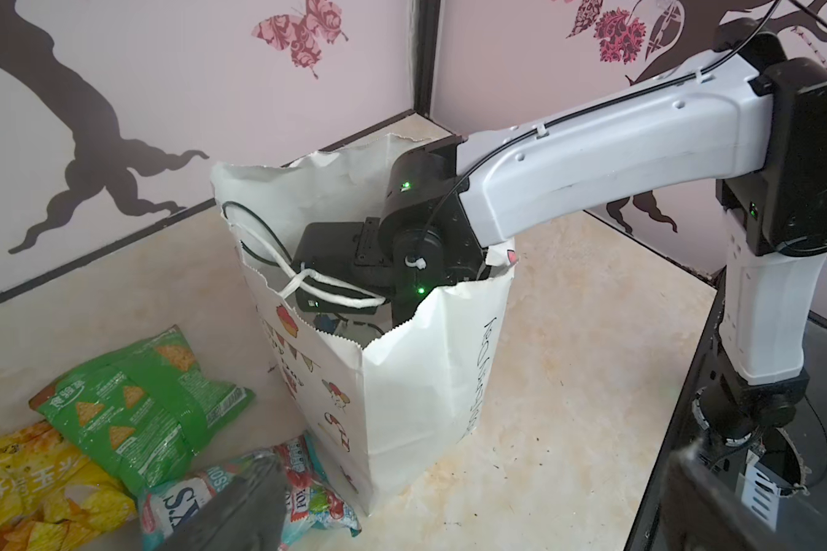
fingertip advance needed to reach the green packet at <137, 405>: 22.6 cm.
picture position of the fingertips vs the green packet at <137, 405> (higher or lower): Lower.
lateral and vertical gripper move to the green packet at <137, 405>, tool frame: Left by 30.9 cm and down by 21.2 cm.
